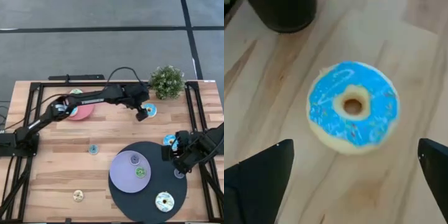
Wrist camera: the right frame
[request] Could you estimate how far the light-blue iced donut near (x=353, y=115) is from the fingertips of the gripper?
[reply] approximately 6.3 centimetres
